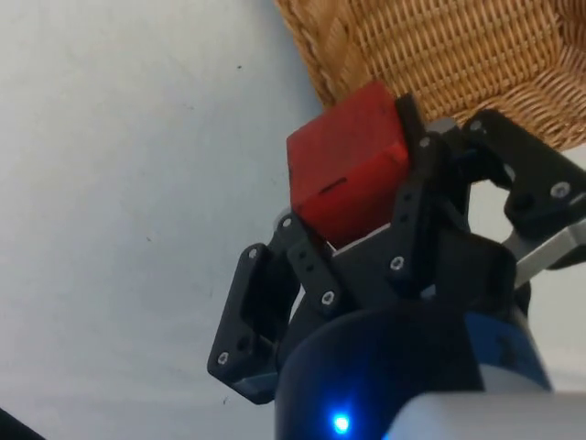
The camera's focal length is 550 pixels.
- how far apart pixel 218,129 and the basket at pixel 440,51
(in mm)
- 171 millimetres
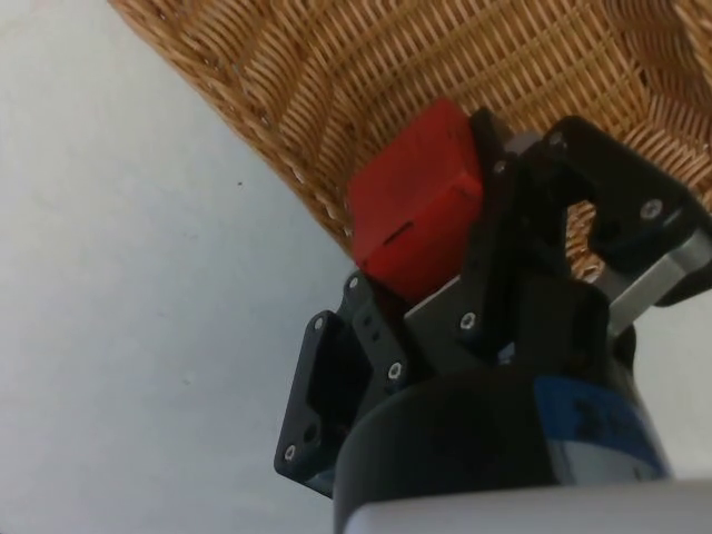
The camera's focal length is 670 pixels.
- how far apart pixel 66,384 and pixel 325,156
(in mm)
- 296 millimetres
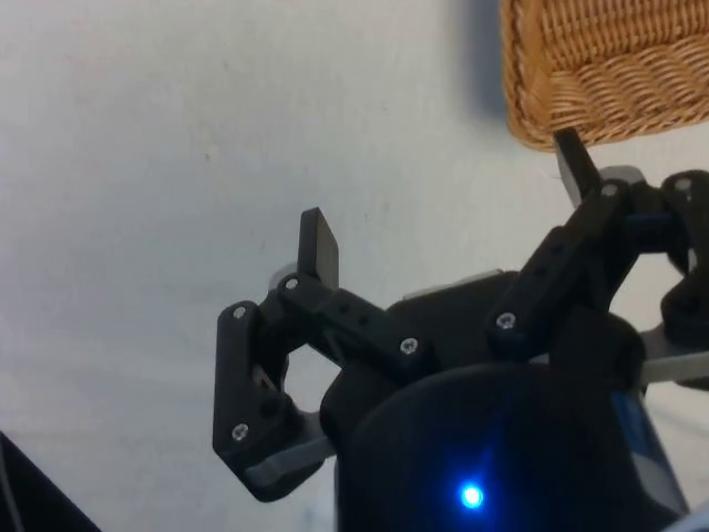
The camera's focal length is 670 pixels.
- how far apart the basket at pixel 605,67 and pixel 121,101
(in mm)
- 310 millimetres
